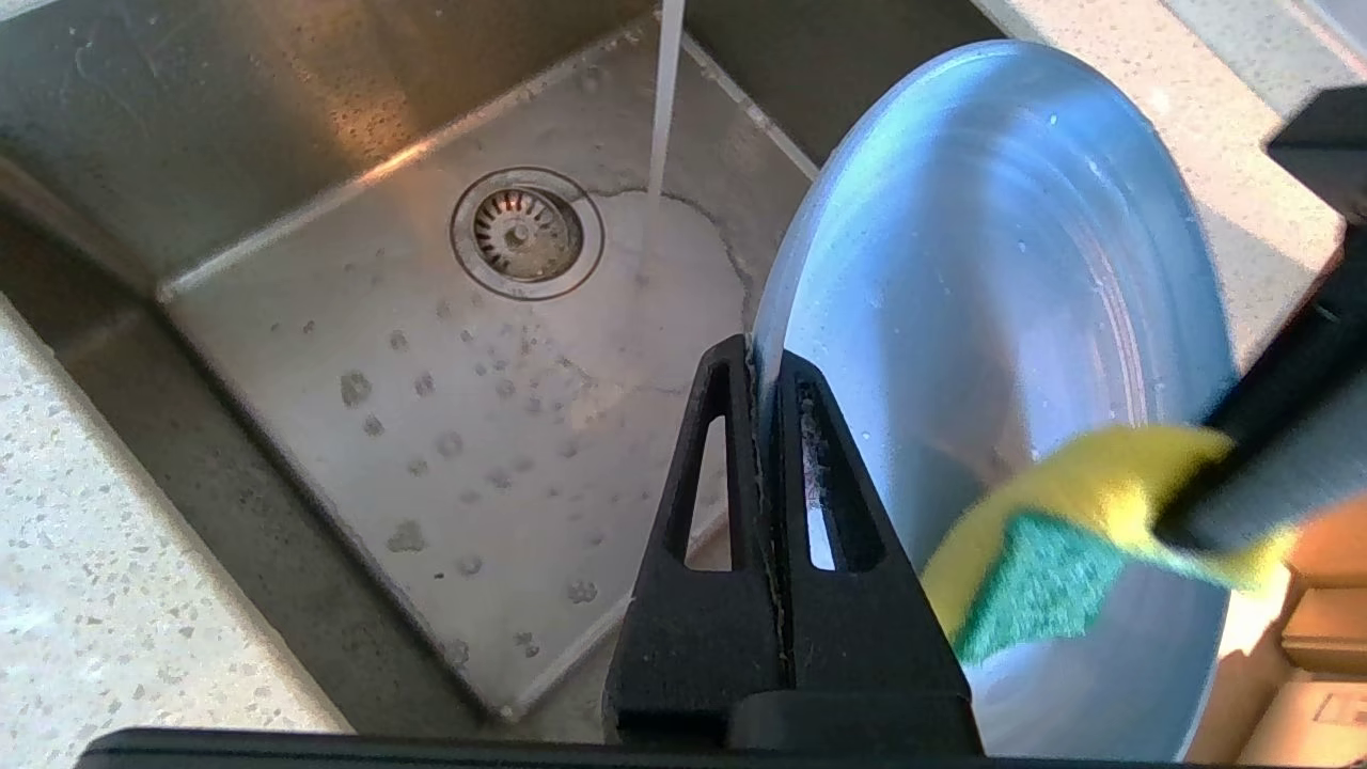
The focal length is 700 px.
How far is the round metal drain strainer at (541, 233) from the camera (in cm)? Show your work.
True span ~ 11.4 cm
Endpoints: (451, 233), (601, 233)
Apparent span = 601 - 451 = 150 px
Depth = focal length * true span / apparent span = 700 * 11.4 / 150 = 53.2 cm
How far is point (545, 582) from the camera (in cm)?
46.0
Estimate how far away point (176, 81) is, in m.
0.37
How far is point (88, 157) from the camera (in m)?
0.36
